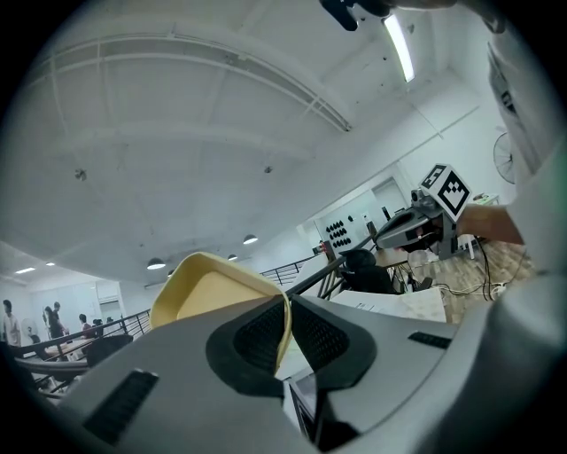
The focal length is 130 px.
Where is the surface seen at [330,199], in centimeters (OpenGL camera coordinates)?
(124.0, 80.5, -351.6)

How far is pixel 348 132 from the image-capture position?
274.9 cm

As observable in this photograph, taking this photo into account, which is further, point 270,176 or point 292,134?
point 270,176

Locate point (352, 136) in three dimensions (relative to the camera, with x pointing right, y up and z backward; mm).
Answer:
(1664, 2281, -2721)

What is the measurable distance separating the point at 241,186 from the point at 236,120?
1.922m

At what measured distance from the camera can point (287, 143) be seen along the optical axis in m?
2.939

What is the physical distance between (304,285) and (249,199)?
12.569 ft

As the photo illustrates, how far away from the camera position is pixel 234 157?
2728 mm

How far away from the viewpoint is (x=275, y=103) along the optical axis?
6.175ft

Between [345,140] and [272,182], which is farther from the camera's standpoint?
[272,182]

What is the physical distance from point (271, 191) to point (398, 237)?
4617 millimetres

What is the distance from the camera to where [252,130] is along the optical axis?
91.58 inches

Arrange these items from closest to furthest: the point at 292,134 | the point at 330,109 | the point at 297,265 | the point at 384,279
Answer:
the point at 384,279 < the point at 330,109 < the point at 292,134 < the point at 297,265

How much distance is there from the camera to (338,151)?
3045 millimetres

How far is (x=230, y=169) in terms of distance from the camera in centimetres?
299.9

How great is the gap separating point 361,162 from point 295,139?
167.3 cm

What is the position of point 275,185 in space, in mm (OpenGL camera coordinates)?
(-316, 1418, -4321)

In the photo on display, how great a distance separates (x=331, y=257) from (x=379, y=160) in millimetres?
2983

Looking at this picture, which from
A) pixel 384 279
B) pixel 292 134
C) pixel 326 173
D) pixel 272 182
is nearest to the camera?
pixel 384 279

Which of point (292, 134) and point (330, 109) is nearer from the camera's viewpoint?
point (330, 109)

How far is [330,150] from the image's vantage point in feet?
10.408

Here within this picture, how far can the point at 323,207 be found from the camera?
3701 mm

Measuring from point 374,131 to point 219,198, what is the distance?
444.3 centimetres
